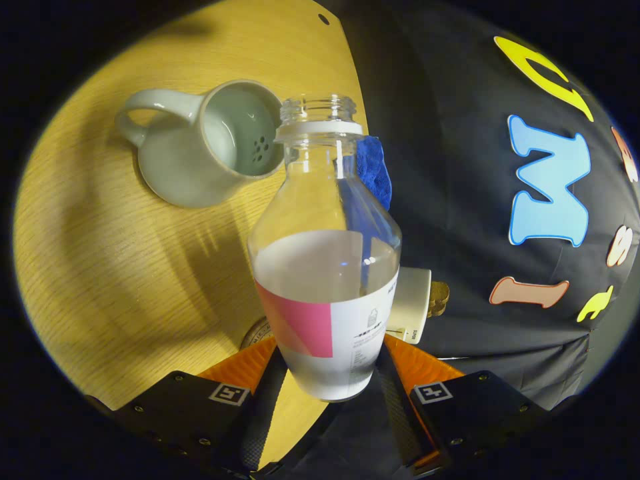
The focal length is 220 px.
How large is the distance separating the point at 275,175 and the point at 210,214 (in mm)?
96

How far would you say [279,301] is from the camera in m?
0.071

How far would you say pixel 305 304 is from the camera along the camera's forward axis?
2.63 inches

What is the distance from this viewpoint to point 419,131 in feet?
1.180

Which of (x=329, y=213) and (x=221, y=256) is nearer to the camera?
(x=329, y=213)

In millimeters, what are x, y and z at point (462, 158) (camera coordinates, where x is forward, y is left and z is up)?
(341, -294, 198)

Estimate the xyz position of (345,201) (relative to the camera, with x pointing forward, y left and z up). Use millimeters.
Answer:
(68, -8, 14)

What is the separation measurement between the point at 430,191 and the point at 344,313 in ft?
1.454

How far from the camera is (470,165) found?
339 mm

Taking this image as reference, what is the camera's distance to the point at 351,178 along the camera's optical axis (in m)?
0.072

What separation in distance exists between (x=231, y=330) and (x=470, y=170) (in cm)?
51.8

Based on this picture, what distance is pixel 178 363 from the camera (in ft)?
0.451

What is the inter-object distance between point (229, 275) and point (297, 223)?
15.8 centimetres

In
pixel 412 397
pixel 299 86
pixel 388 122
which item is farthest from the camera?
pixel 388 122

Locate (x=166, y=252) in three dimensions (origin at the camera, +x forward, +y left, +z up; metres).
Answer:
(0.141, 0.127, -0.010)

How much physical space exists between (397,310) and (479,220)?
11.66 inches

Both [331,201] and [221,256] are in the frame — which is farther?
[221,256]

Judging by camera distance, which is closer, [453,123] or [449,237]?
[453,123]

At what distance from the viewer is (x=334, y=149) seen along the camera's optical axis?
6.5 cm

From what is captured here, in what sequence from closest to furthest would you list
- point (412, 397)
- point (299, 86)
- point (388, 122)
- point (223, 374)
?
1. point (412, 397)
2. point (223, 374)
3. point (299, 86)
4. point (388, 122)

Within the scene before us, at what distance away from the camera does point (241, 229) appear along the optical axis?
0.673ft

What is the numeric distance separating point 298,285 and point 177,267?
5.59 inches

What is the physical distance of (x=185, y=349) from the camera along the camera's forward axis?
14.8cm
